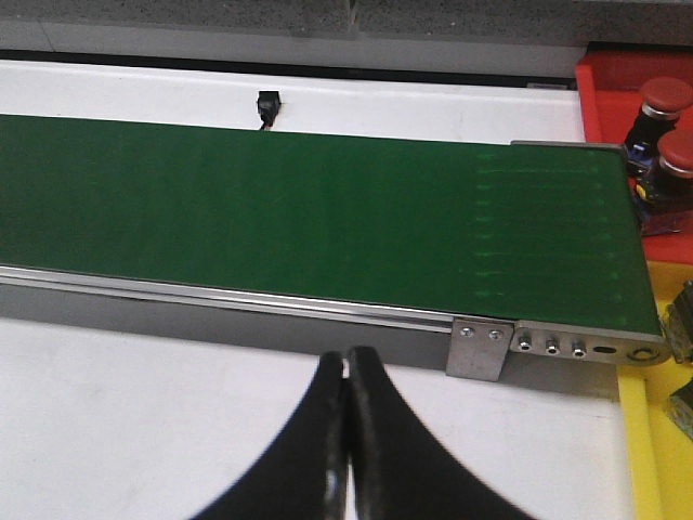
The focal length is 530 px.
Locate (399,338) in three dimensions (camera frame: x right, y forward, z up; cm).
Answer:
(3.1, 33.9, -5.8)

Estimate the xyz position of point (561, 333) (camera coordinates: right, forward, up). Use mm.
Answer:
(114, 287, -46)

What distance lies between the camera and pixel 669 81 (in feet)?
1.321

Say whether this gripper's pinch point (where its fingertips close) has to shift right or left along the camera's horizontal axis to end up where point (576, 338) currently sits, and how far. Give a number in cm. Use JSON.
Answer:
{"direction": "right", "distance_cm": 12.2}

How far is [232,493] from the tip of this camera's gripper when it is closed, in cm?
5.3

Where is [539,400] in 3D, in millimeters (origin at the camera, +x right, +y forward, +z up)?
(119, 335, -95)

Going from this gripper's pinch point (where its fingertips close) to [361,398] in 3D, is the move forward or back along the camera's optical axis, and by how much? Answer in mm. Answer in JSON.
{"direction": "back", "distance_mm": 27}

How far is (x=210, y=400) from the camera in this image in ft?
1.144

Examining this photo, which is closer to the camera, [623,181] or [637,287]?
[637,287]

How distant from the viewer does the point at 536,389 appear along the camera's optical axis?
340mm

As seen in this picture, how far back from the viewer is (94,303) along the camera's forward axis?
357mm

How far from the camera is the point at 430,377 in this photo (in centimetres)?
35.1

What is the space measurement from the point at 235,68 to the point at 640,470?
0.526 metres

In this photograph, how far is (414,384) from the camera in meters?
0.349

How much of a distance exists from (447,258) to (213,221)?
15.6 centimetres

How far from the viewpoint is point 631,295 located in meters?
0.300

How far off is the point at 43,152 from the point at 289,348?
23.8 cm

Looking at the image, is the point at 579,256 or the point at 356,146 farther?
the point at 356,146

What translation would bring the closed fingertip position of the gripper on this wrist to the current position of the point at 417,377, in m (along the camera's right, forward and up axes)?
(0.044, 0.235, -0.054)

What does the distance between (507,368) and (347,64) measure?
36.3 centimetres

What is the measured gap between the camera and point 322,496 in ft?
0.212

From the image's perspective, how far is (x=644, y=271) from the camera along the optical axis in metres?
0.311

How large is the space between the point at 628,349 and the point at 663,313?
9.7cm

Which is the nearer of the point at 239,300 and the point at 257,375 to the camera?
the point at 239,300

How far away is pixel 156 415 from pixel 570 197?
0.302 metres

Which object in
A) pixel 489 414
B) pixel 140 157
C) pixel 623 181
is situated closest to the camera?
pixel 489 414

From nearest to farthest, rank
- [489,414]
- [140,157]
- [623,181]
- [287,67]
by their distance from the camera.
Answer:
1. [489,414]
2. [623,181]
3. [140,157]
4. [287,67]
